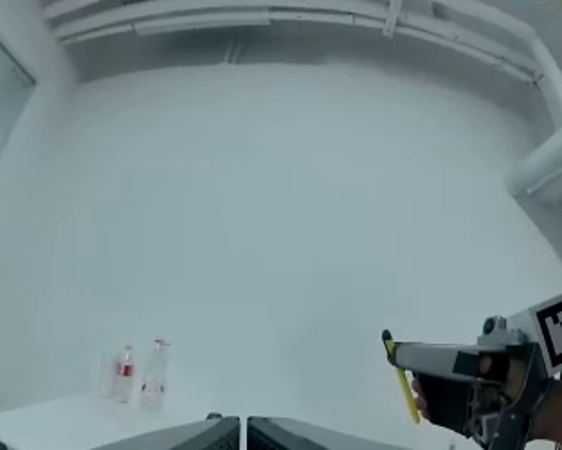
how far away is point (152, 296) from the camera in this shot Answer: 107.5 cm
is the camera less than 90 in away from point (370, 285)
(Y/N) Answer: Y
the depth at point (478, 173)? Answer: 137.4 cm
